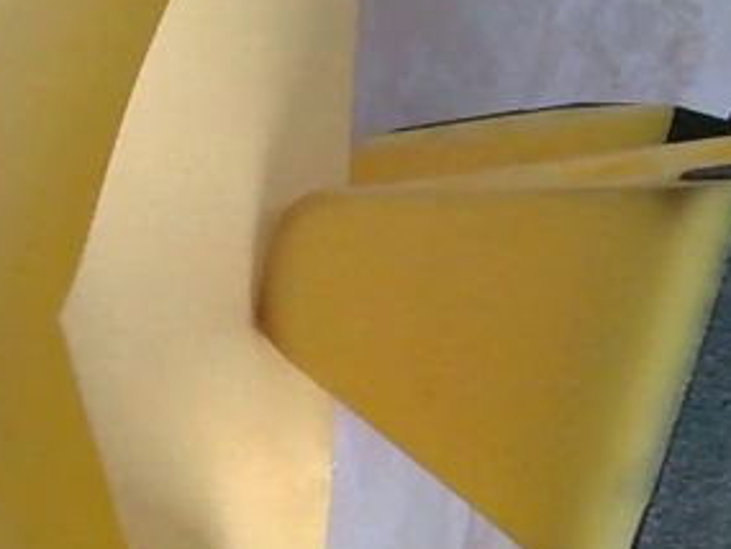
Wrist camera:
1. Check which of the point at x=211, y=191 and the point at x=583, y=14 is farther from the camera.
the point at x=583, y=14
2. Depth reading at the point at x=468, y=406?
0.087 m.
3. What is the depth value of the point at x=604, y=255?
Looks like 0.082 m.
4. camera to the point at x=209, y=334 distance pls
Roughly 0.100 m from the viewpoint.
